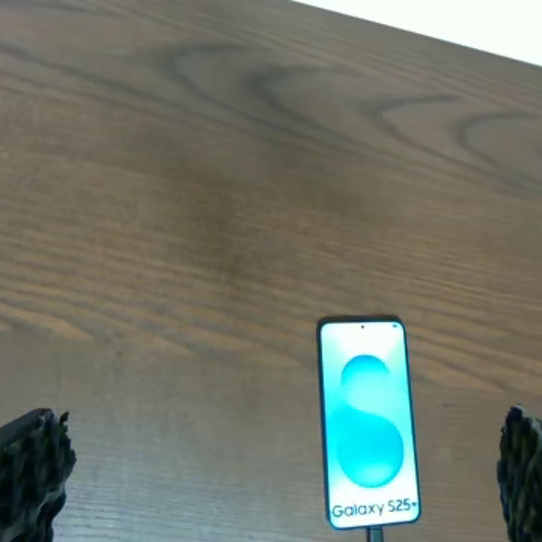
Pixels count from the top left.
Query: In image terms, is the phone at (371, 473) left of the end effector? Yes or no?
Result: No
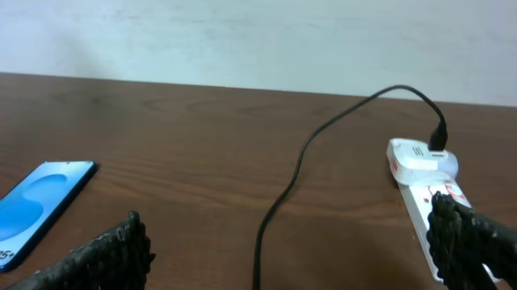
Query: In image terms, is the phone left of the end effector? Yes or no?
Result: Yes
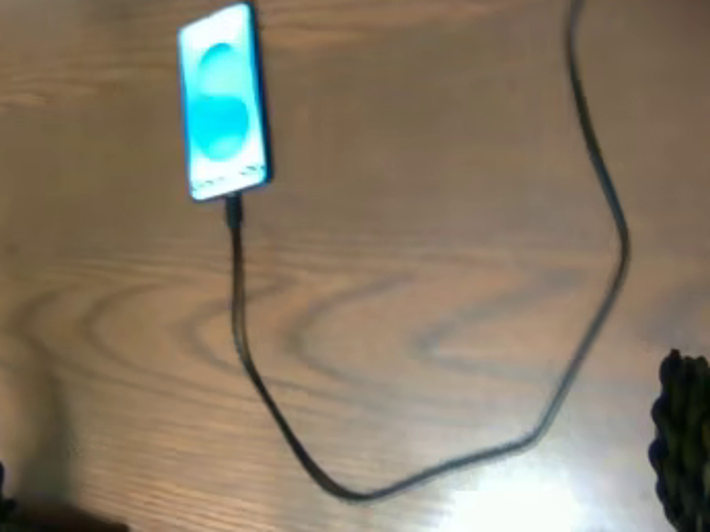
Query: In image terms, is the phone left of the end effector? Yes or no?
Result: Yes
